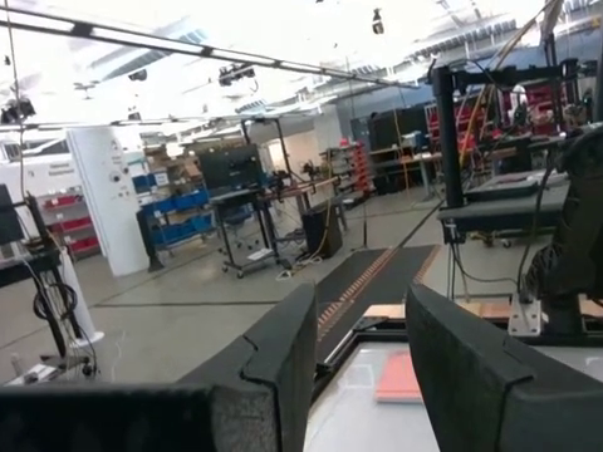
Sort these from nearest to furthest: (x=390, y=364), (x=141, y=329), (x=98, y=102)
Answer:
(x=390, y=364), (x=141, y=329), (x=98, y=102)

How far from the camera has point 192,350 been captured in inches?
114.28

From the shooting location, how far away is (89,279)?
5.44 meters

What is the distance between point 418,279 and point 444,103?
229.8cm

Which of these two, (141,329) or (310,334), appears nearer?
(310,334)

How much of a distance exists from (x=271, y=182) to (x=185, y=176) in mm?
1376

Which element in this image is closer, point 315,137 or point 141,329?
point 141,329

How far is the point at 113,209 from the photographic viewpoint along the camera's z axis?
514.5 centimetres

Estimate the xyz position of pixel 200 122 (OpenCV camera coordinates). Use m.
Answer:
(-1.341, -1.383, 5.526)

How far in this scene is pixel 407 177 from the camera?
5306mm

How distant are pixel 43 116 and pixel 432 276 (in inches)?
185.87

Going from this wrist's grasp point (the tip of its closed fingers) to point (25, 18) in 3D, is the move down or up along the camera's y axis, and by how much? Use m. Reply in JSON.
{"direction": "up", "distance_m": 1.798}

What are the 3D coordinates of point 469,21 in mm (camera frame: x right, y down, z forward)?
(2044, -2485, 4824)

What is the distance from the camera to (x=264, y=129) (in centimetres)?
553.1

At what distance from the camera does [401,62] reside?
5141 millimetres

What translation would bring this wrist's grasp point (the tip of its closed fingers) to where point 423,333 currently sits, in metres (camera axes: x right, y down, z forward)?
(0.010, 0.004, -0.021)

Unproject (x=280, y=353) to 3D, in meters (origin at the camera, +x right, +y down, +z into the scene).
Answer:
(-0.003, 0.021, 0.068)

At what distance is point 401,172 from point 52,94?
436.1 centimetres

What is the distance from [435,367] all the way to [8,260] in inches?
134.71

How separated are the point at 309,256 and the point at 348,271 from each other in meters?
0.81

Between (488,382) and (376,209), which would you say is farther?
(376,209)

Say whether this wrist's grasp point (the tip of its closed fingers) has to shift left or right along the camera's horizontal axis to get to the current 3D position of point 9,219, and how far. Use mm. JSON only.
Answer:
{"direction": "left", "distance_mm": 1975}

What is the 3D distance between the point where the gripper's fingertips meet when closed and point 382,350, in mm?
697

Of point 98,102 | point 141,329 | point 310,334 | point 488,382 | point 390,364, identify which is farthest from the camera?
point 98,102

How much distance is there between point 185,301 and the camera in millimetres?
4071

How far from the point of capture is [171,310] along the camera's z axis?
3.91 metres

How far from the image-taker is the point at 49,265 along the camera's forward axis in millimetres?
2881
